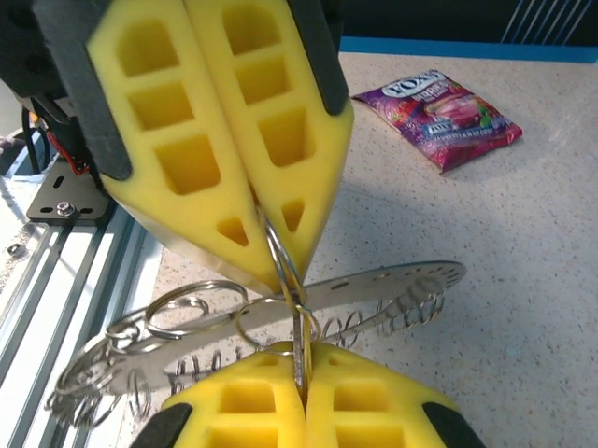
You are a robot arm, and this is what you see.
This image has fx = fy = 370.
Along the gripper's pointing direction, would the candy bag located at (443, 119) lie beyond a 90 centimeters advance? No.
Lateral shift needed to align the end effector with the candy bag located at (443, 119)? Right by 15.8 centimeters.
